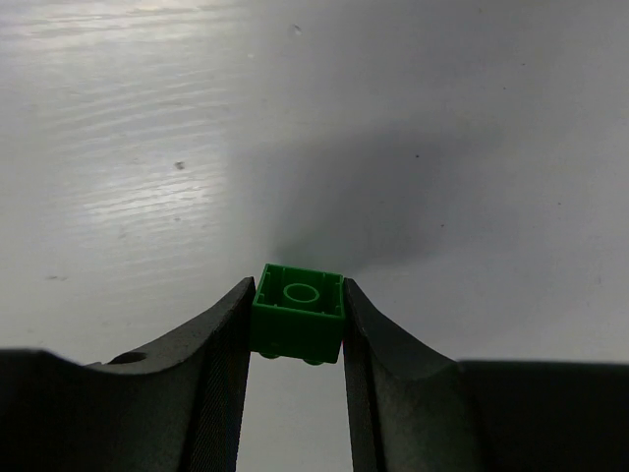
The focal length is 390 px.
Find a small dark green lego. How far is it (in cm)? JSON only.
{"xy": [298, 313], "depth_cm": 11.6}
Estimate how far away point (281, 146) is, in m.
0.142
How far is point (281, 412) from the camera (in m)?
0.208
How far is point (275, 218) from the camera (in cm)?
15.5
